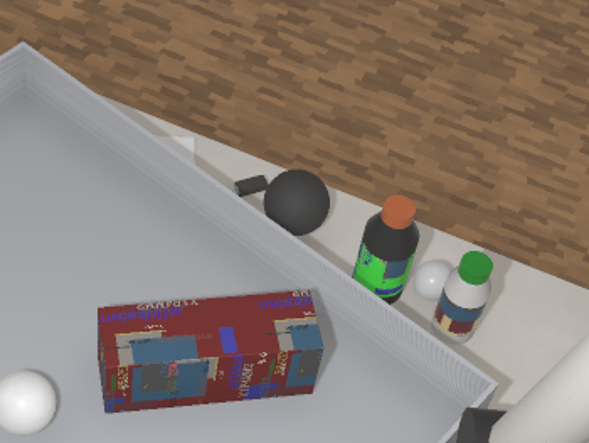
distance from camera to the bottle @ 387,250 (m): 1.25
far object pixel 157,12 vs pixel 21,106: pixel 157,12
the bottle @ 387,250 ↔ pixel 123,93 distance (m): 1.28
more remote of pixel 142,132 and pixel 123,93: pixel 123,93
